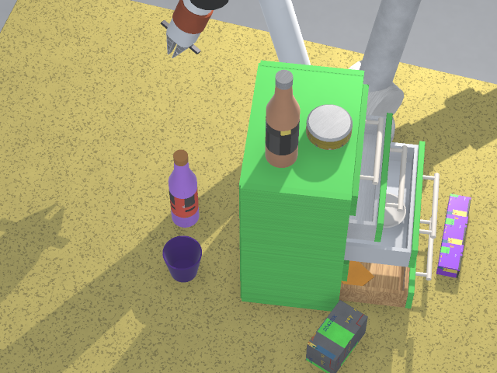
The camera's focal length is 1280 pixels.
farther from camera: point [293, 203] or the box at pixel [453, 235]?
The box at pixel [453, 235]
Which of the cup at pixel [182, 257] and the can at pixel [328, 127] is at the greater distance from the camera?
The cup
Point [402, 295] — depth?
Roughly 2.62 meters
What's the distance to the bottle at pixel [282, 123] from the camera position?
Roughly 2.23 meters
distance camera point [184, 4]
Roughly 2.59 meters
How far back from the lens is point [266, 272]?
Roughly 2.57 meters
